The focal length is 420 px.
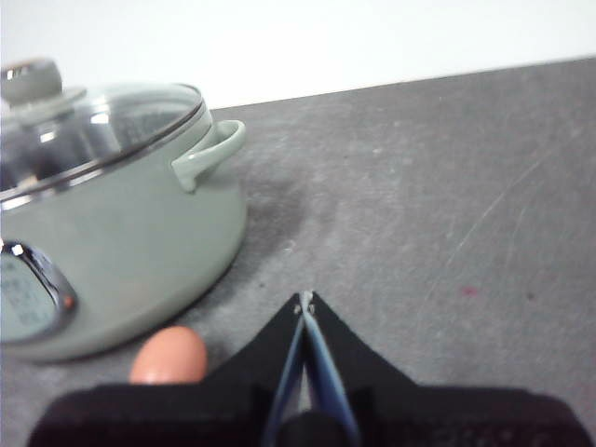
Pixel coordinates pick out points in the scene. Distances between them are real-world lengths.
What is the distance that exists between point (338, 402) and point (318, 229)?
32.1 centimetres

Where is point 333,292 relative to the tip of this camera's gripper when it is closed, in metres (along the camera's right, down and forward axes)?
(0.022, 0.028, 0.187)

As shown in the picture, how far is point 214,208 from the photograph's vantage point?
32.0 centimetres

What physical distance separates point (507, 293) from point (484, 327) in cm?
3.5

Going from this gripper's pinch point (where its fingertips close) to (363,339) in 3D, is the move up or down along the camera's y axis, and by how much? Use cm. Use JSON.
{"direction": "down", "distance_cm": 5.2}

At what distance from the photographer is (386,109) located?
24.96 inches

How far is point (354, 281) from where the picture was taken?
32.7 cm

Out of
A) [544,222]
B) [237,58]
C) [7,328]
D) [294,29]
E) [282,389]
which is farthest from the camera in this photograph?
[237,58]

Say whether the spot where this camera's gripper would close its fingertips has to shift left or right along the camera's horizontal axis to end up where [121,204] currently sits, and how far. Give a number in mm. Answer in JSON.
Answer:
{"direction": "left", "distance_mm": 115}

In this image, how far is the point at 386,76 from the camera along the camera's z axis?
2.432 ft

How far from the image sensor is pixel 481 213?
1.193 feet

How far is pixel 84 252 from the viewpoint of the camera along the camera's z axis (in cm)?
25.9

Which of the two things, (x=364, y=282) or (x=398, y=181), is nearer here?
(x=364, y=282)

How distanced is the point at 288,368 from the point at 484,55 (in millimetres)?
727

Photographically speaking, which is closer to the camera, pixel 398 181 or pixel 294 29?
pixel 398 181

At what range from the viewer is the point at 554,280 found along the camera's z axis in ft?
0.932

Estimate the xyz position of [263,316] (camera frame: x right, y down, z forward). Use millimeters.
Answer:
(-32, 71, 317)

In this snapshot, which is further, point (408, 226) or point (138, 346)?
point (408, 226)

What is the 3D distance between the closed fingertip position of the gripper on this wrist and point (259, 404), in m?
0.071

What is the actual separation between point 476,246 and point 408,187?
0.380 feet

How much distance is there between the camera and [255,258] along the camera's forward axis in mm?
382

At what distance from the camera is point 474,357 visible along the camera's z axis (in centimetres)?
24.9

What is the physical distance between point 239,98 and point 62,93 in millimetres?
535

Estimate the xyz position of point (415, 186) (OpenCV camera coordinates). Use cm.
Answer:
(11.2, -3.6, 42.7)

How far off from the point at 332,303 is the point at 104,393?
263mm

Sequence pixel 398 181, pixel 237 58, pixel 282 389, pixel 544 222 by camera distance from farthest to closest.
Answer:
pixel 237 58 > pixel 398 181 > pixel 544 222 > pixel 282 389

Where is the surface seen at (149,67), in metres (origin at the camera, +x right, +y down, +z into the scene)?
(-0.306, -0.304, 0.829)
